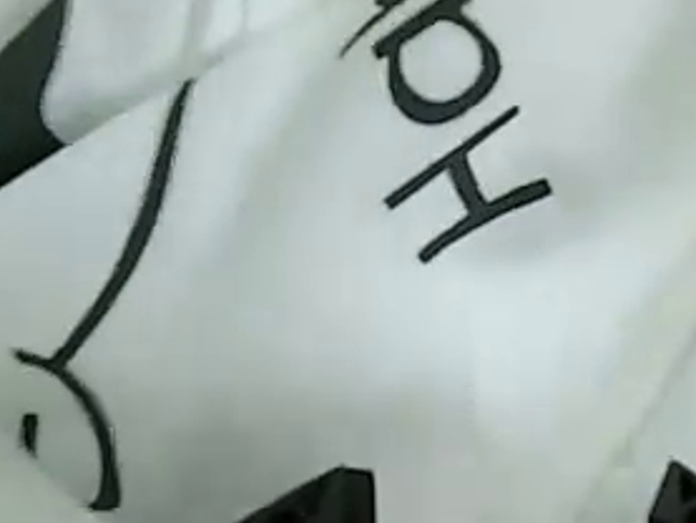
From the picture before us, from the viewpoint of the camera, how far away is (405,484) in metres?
0.194

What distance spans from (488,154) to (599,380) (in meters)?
0.042

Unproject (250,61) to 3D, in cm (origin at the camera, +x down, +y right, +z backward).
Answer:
(-3.0, -1.5, -17.7)

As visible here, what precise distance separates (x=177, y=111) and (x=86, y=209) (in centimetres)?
2.2

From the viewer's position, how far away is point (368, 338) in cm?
18.8

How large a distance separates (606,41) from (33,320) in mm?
102

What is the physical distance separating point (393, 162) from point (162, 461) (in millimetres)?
66

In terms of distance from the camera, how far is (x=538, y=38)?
171mm

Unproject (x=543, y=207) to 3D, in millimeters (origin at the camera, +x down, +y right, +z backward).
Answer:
(-9, 31, -179)

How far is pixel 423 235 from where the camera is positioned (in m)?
0.183

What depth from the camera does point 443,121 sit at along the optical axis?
177 mm

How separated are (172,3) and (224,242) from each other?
37 mm

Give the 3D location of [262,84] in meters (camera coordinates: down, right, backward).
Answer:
(-0.027, -0.013, -0.177)

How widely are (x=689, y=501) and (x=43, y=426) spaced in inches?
4.64

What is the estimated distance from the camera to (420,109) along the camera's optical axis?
0.580ft

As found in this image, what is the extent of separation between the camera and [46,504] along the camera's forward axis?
0.680 ft

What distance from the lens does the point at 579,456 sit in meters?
0.188

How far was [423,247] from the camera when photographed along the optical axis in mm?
184
